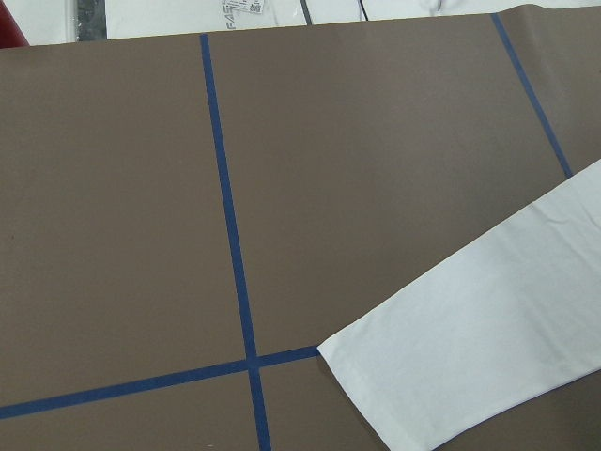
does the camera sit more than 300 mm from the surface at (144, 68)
yes
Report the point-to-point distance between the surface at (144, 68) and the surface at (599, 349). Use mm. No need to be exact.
581 mm
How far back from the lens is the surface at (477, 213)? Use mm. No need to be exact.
484 mm
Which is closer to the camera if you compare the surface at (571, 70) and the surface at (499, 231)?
the surface at (499, 231)
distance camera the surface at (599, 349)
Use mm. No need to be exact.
439 mm
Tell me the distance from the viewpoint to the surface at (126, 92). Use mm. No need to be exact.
497 mm
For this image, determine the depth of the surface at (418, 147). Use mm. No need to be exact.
509 mm
